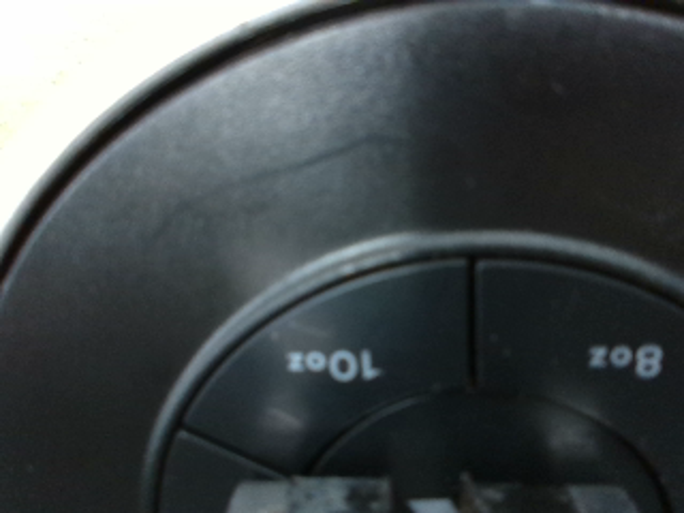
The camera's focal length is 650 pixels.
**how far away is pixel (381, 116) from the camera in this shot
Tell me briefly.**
The distance from the camera to pixel (381, 116) is 0.054 m.

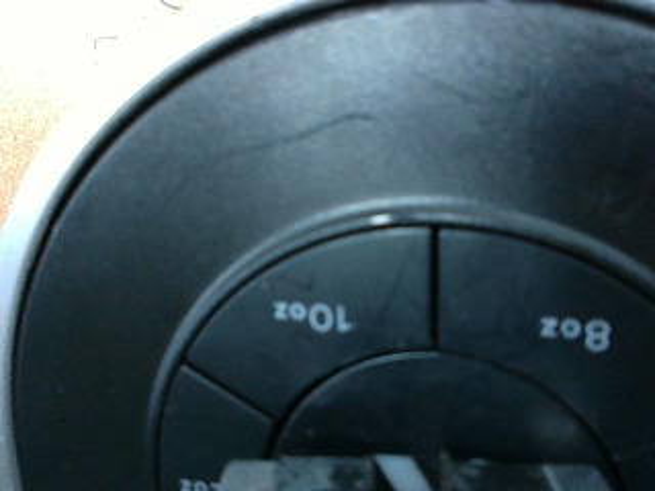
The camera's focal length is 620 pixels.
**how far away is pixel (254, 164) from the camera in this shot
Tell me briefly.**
The distance from the camera to pixel (254, 164) is 0.065 m.

